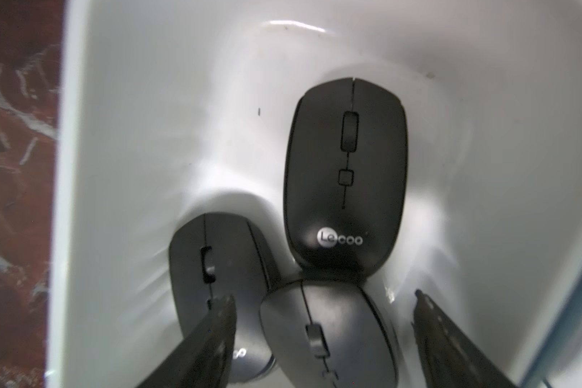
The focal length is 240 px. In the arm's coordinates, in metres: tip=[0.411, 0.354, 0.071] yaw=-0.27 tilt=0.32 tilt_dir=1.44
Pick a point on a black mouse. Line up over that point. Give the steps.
Black mouse: at (327, 334)
Spot straight below the gripper: (326, 295)
Offset right in the image ≈ 0.000 m
Offset up in the image ≈ -0.016 m
Image right, in the arm's axes = (cos(yaw), sin(yaw)) = (cos(-0.27), sin(-0.27)) = (0.964, -0.267)
Image up, in the arm's axes = (-sin(yaw), cos(yaw)) = (0.267, 0.964)
Move = offset right × image right + offset up × image up = 0.000 × (0.964, -0.267) + (-0.016) × (0.267, 0.964) = (-0.004, -0.015) m
Goal = tip + move = (0.411, 0.354) + (-0.004, -0.015) = (0.407, 0.339) m
Length of the move = √((-0.004)² + (-0.015)²) = 0.016 m
Already lined up (within 0.02 m)? 0.016 < 0.02, so yes
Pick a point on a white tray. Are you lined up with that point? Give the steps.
White tray: at (134, 67)
Spot straight below the gripper: (326, 295)
Offset right in the image ≈ -0.071 m
Offset up in the image ≈ 0.084 m
Image right, in the arm's axes = (cos(yaw), sin(yaw)) = (cos(-0.27), sin(-0.27)) = (0.964, -0.267)
Image up, in the arm's axes = (-sin(yaw), cos(yaw)) = (0.267, 0.964)
Move = offset right × image right + offset up × image up = -0.071 × (0.964, -0.267) + 0.084 × (0.267, 0.964) = (-0.046, 0.100) m
Goal = tip + move = (0.411, 0.354) + (-0.046, 0.100) = (0.365, 0.454) m
Length of the move = √((-0.046)² + 0.100²) = 0.110 m
Lined up (within 0.02 m)? 0.110 ≥ 0.02, so no
